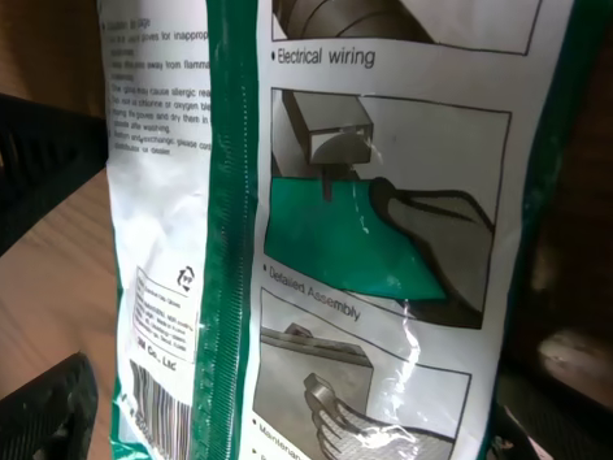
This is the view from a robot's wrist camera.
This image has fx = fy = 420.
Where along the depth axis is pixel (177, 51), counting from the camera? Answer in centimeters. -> 11.5 cm, roughly.
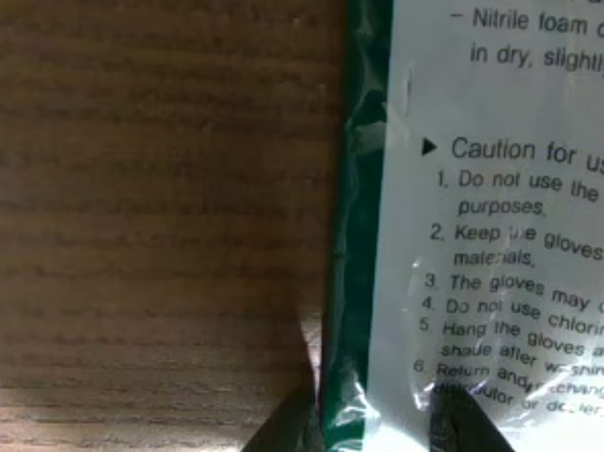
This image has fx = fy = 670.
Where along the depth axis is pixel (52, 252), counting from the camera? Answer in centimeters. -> 8.6 cm, roughly.
